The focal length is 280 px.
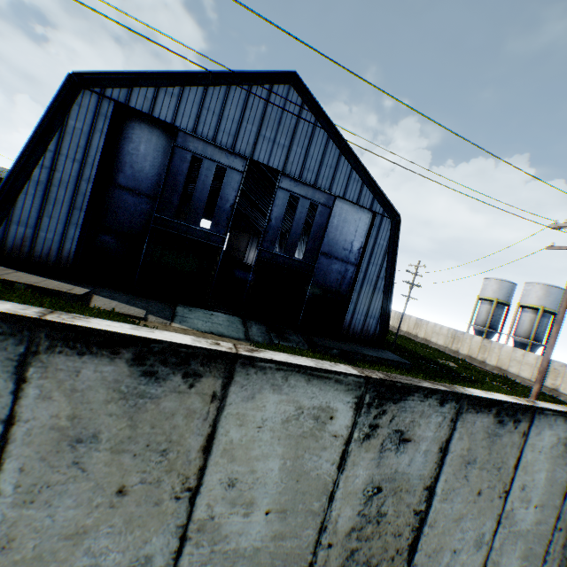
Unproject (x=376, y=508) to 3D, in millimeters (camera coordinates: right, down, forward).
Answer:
(896, 2174, 2744)

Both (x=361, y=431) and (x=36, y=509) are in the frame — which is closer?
(x=36, y=509)

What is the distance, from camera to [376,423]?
2.61m

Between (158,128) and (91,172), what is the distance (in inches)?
186

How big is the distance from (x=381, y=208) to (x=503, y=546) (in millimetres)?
22029

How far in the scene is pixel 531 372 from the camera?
100 ft

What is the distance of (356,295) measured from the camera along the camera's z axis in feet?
75.8

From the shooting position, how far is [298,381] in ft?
7.54

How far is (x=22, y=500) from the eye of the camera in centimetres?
178

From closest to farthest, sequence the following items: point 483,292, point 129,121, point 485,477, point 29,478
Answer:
point 29,478 < point 485,477 < point 129,121 < point 483,292

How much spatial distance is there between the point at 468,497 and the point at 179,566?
3.04 m

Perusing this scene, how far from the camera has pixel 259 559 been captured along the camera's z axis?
2393mm

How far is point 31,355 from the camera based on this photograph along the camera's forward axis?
170cm

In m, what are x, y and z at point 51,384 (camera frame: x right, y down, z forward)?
(-1.43, 0.63, 1.75)

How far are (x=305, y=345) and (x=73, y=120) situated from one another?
18.9 meters

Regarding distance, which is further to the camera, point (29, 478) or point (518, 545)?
point (518, 545)

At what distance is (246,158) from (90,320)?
62.4 ft

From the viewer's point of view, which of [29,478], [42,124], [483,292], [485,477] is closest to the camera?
[29,478]

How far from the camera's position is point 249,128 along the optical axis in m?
18.8

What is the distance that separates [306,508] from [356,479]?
52 cm

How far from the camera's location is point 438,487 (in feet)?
9.81

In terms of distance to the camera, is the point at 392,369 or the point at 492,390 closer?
the point at 392,369

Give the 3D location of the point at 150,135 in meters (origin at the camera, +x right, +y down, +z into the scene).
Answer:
(-8.22, -9.14, 17.47)
